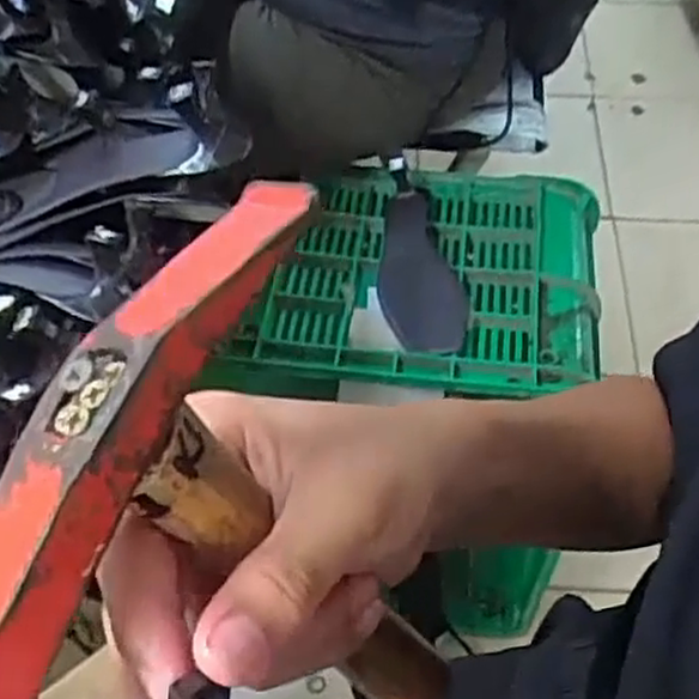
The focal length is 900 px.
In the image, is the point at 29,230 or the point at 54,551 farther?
the point at 29,230

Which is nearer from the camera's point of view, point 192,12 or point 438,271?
point 438,271

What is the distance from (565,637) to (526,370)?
1.127 feet

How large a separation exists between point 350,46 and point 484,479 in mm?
695

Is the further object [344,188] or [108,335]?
[344,188]

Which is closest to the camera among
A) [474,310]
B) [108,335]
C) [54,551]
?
[54,551]

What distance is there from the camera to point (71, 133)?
2.011 feet

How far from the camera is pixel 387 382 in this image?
0.829 m

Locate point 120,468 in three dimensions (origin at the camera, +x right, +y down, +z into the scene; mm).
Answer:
(-48, 25, 189)

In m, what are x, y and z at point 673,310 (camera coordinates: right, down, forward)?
(0.619, -0.074, 1.688)

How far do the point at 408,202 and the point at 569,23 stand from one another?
297 millimetres

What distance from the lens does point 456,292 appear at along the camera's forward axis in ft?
2.945

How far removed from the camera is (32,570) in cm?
17.6

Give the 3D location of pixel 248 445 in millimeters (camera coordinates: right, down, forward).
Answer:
(-28, 26, 246)

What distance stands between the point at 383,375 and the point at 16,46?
404 mm

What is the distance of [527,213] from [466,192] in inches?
2.97

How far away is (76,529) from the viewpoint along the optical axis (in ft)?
0.595

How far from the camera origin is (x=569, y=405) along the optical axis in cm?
39.7

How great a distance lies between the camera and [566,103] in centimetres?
209.2

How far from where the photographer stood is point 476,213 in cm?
97.7

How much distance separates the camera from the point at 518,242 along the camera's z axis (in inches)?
37.24

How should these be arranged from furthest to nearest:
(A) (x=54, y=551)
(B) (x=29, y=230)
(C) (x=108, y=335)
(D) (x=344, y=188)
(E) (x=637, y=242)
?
(E) (x=637, y=242)
(D) (x=344, y=188)
(B) (x=29, y=230)
(C) (x=108, y=335)
(A) (x=54, y=551)

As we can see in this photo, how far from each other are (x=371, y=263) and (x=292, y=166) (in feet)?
0.604
